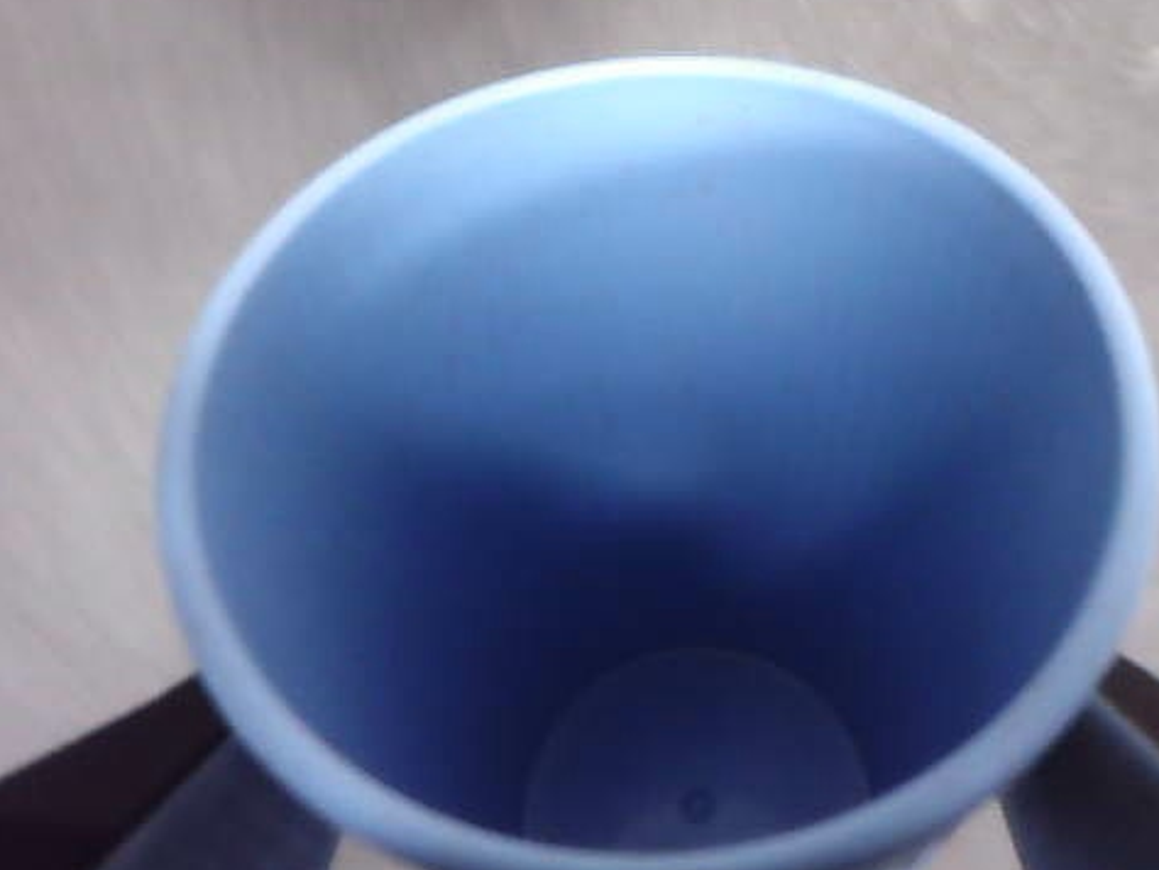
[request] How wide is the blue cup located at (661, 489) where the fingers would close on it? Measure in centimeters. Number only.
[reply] 7.1
